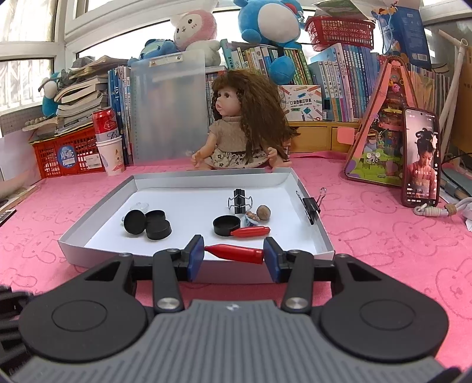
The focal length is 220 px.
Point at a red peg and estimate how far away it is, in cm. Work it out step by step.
Location: (254, 230)
Opposite edges: (230, 233), (270, 230)
Apparent span = sqrt((270 - 230)^2 + (233 - 230)^2) = 40 px
Physical span: about 4.6 cm
Distance = focal length * physical span / apparent span = 220 * 4.6 / 40 = 25.3 cm
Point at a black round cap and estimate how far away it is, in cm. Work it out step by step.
Location: (225, 224)
Opposite edges: (213, 225), (240, 225)
Apparent span = 240 - 213 = 27 px
Physical span: about 3.4 cm
Distance = focal length * physical span / apparent span = 220 * 3.4 / 27 = 27.7 cm
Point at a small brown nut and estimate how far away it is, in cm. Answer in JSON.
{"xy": [262, 211], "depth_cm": 28.3}
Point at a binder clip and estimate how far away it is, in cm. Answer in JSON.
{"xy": [239, 200], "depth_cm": 29.8}
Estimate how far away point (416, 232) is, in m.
0.219
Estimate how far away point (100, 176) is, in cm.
54.5
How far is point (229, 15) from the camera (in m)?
0.590
